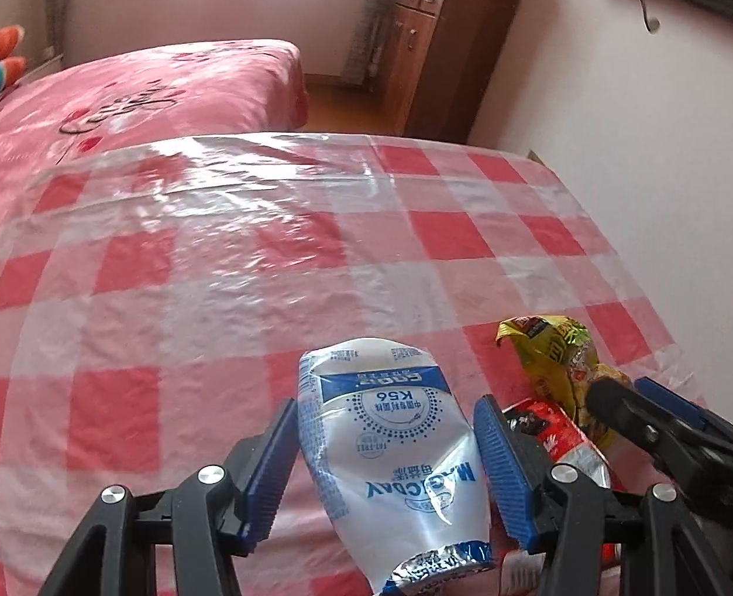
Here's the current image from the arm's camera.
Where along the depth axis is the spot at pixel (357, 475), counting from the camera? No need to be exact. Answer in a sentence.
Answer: I'd estimate 10 centimeters.
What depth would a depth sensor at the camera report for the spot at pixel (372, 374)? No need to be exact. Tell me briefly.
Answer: Roughly 12 centimeters from the viewpoint.
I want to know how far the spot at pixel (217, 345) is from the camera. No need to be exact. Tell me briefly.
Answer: Looks like 18 centimeters.
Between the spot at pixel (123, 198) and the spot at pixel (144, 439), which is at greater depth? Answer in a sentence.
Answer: My answer is the spot at pixel (123, 198).
